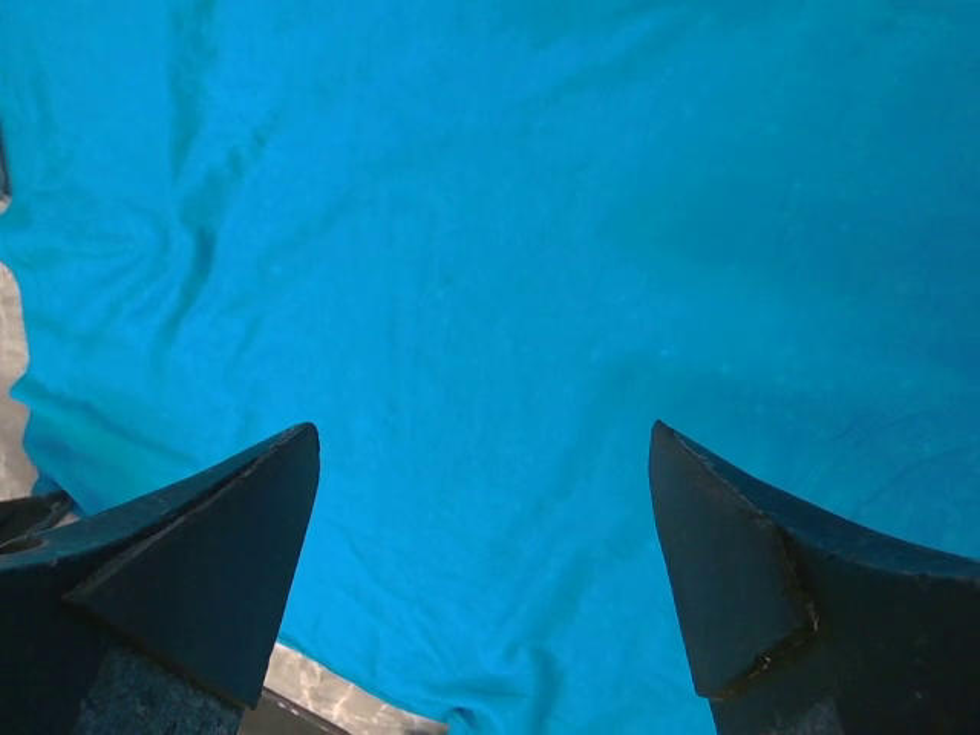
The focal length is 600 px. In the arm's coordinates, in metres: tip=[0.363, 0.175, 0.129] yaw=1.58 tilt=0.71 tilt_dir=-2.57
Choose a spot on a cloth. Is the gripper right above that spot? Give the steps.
Cloth: pixel (481, 238)
Where the gripper would land: (608, 335)
Error right in the image ≈ -0.058 m
Error up in the image ≈ 0.038 m
Image right, in the arm's axes = (cos(yaw), sin(yaw)) = (cos(1.58), sin(1.58)) = (-0.009, 1.000)
Image up, in the arm's axes = (-sin(yaw), cos(yaw)) = (-1.000, -0.009)
Move = error right × image right + error up × image up = -0.058 × (-0.009, 1.000) + 0.038 × (-1.000, -0.009) = (-0.037, -0.058) m
Goal = tip + move = (0.363, 0.175) + (-0.037, -0.058) = (0.326, 0.117) m
Distance to move = √((-0.037)² + (-0.058)²) = 0.069 m
Lined up (within 0.02 m)? 0.069 ≥ 0.02, so no
